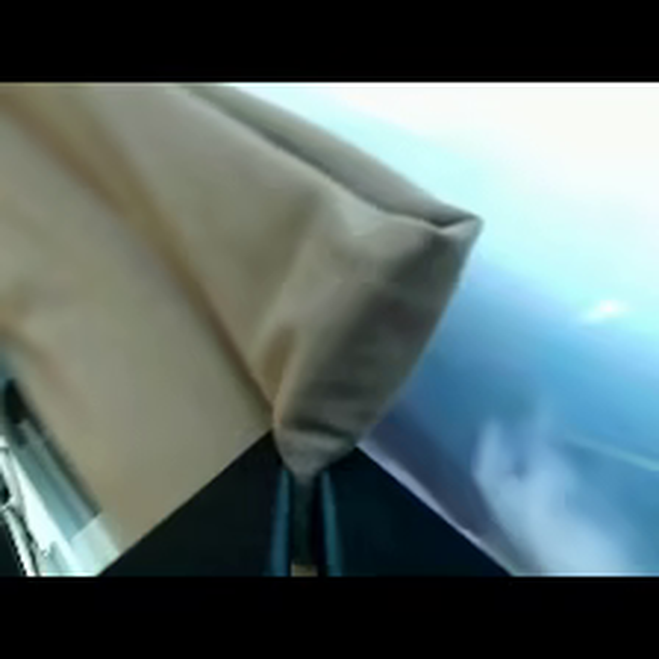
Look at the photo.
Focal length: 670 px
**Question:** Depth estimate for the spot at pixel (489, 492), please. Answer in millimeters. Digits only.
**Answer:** 195

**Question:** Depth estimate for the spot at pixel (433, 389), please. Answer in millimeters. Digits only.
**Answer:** 203

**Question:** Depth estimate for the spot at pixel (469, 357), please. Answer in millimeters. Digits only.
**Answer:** 188

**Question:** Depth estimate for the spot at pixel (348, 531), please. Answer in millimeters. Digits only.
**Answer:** 112

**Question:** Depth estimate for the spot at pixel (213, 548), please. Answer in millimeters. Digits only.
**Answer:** 104

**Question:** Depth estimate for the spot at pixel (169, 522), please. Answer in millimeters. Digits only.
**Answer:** 113

